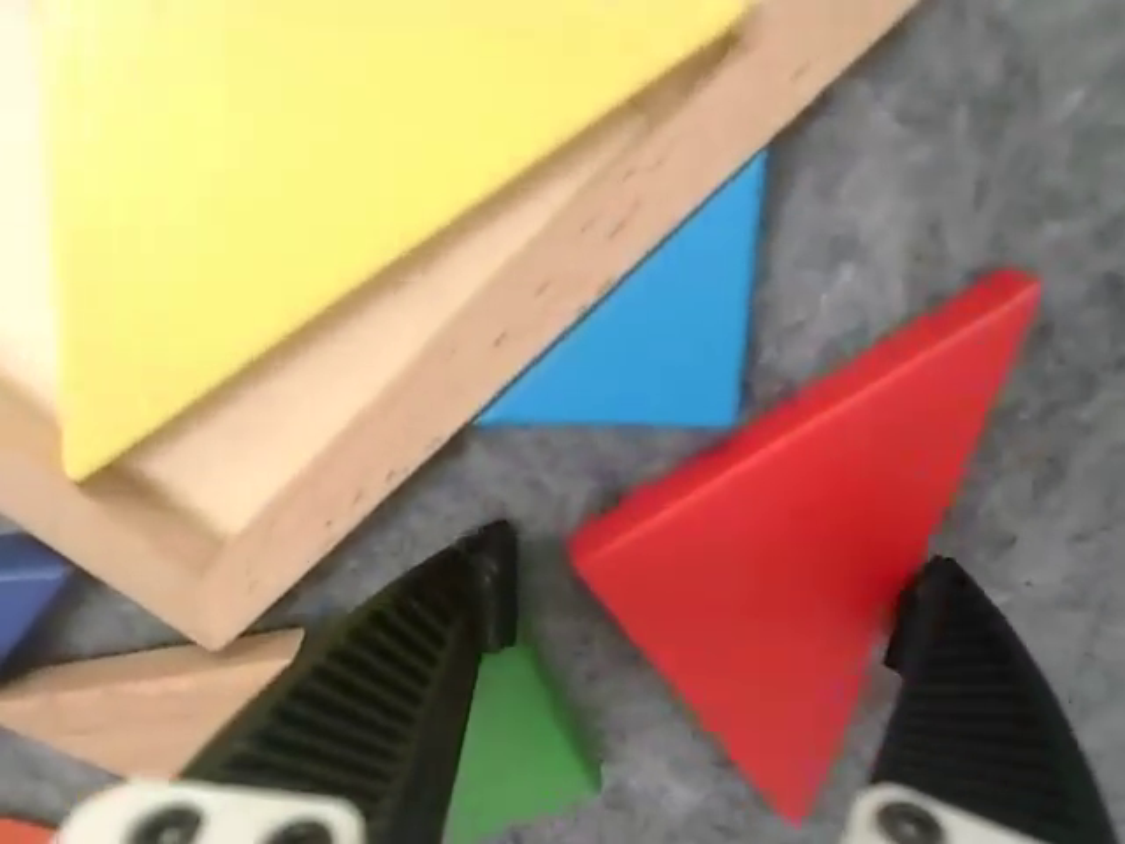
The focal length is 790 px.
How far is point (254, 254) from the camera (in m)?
0.09
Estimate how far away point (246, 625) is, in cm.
10.8
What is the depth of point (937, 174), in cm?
9.8
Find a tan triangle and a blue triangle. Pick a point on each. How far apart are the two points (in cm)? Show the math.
Tan triangle: pixel (134, 713), depth ≈ 11.2 cm
Blue triangle: pixel (654, 359), depth ≈ 9.7 cm
Offset in the image plane ≈ 8.7 cm
Depth offset = 11.2 - 9.7 = 1.5 cm
Total distance = √(offset in the image plane² + depth offset²) = √(8.7² + 1.5²) = 8.8 cm
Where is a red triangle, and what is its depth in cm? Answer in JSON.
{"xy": [756, 567], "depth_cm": 10.8}
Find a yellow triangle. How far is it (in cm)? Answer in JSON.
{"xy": [252, 153], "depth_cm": 8.3}
